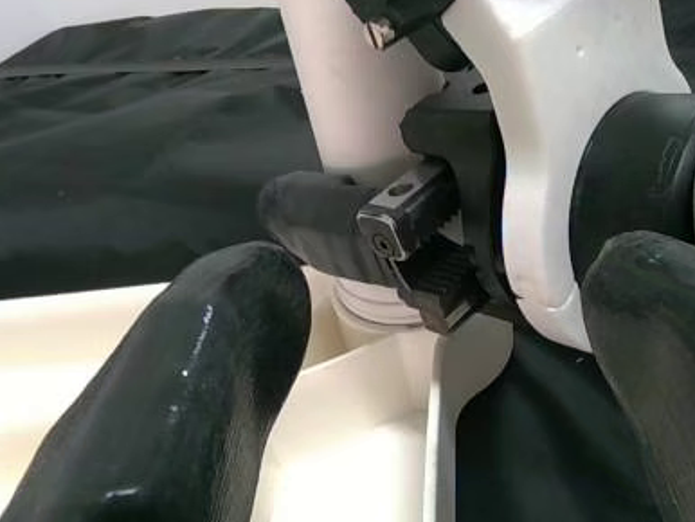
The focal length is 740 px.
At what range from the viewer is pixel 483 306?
17.1 cm

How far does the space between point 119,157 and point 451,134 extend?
0.245 meters

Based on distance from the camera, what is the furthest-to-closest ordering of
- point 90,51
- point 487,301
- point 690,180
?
1. point 90,51
2. point 487,301
3. point 690,180

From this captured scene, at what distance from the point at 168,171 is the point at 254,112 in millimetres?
64

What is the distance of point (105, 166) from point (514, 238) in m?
0.263

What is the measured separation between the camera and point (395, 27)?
12.7 centimetres

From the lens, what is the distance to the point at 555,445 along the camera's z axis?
196 mm

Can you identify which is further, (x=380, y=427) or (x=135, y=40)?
(x=135, y=40)

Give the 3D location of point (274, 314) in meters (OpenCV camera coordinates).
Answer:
(-0.008, 0.006, 0.087)

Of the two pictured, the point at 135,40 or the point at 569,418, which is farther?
the point at 135,40

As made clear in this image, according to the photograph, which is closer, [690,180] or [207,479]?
[207,479]

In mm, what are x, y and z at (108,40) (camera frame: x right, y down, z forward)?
(-176, -164, 546)

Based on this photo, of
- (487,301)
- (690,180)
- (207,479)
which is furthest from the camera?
(487,301)

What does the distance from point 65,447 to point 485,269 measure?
109mm

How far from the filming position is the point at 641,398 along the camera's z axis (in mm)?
84

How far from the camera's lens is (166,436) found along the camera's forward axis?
6.0 centimetres

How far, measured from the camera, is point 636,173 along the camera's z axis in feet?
0.406

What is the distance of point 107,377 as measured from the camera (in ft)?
0.224

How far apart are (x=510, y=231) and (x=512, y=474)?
84 mm

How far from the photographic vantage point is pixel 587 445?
194mm

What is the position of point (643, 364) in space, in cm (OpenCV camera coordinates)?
(3.3, 1.2, 8.2)

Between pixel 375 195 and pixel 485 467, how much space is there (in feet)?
0.273

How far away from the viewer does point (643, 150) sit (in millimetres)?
124
